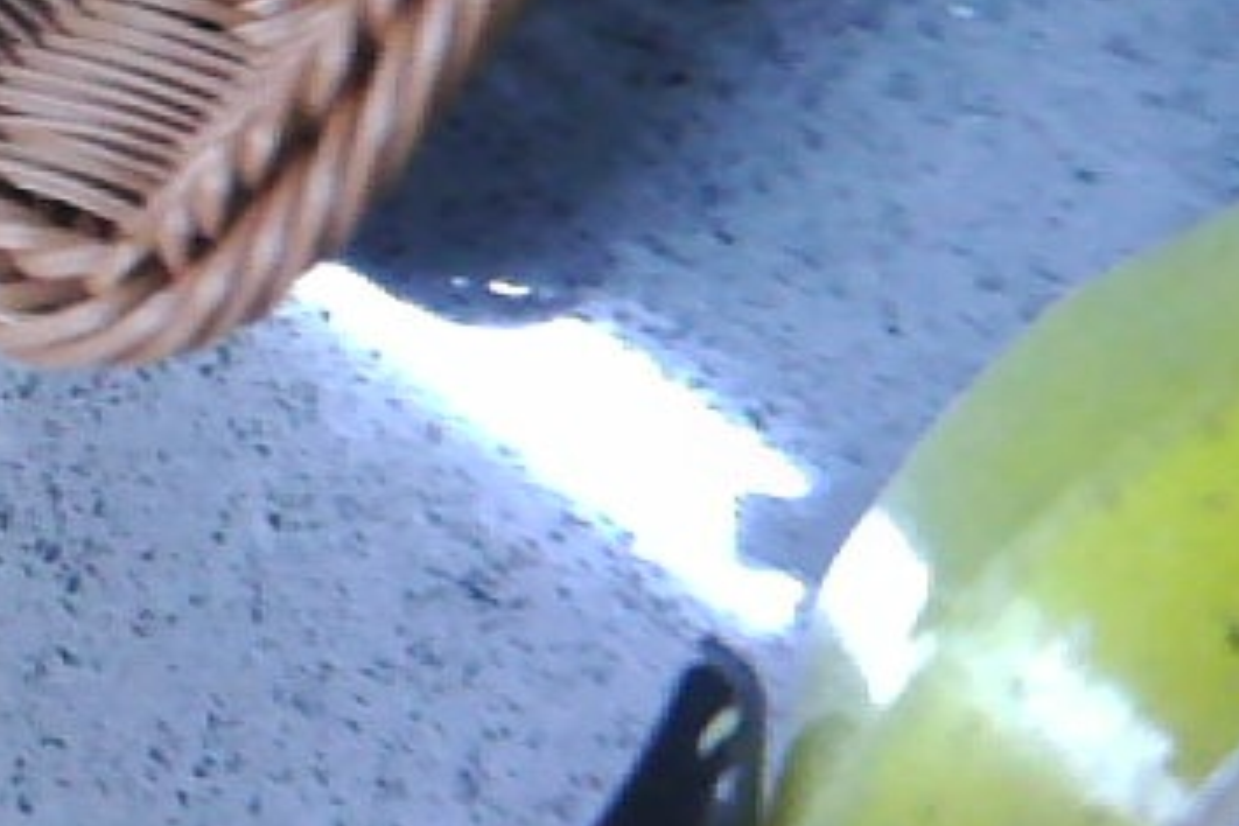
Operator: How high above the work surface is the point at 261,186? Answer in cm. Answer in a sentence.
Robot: Measured up from the work surface, the point at 261,186 is at 6.6 cm.
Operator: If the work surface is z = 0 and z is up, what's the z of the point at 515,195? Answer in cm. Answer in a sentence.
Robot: The point at 515,195 is 0.0 cm above the work surface.
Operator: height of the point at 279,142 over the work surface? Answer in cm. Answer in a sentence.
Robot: Measured up from the work surface, the point at 279,142 is at 6.7 cm.
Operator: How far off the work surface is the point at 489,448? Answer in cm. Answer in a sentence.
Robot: The point at 489,448 is 0.0 cm above the work surface.
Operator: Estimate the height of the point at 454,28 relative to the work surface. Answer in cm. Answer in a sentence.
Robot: Measured up from the work surface, the point at 454,28 is at 6.6 cm.
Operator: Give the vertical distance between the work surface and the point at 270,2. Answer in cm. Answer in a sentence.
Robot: The point at 270,2 is 1.7 cm above the work surface.
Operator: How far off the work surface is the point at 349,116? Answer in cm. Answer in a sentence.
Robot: The point at 349,116 is 6.6 cm above the work surface.
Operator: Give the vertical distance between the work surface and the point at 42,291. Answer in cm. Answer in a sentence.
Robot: Measured up from the work surface, the point at 42,291 is at 6.7 cm.
